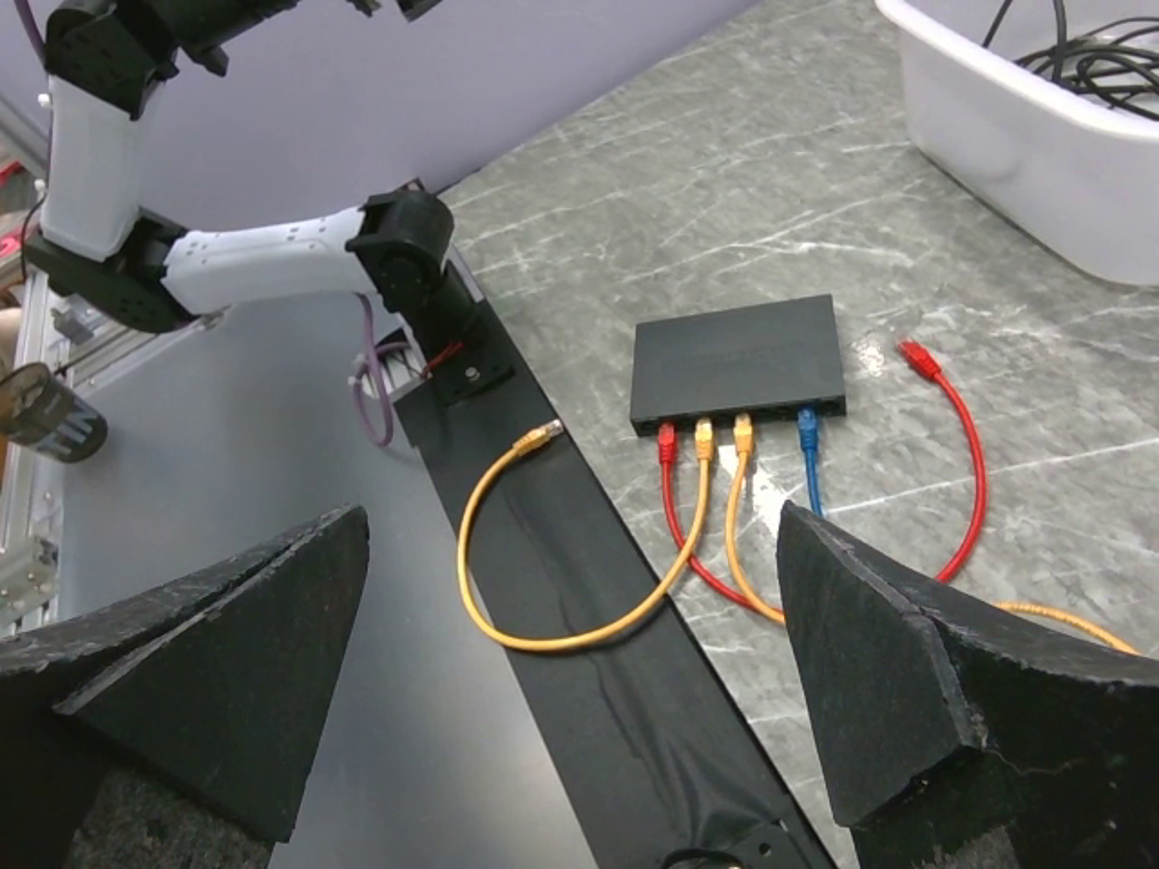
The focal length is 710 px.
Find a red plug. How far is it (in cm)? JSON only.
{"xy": [924, 362], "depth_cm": 51.2}
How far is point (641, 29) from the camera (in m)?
0.89
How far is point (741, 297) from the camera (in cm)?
61.5
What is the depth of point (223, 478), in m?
0.70
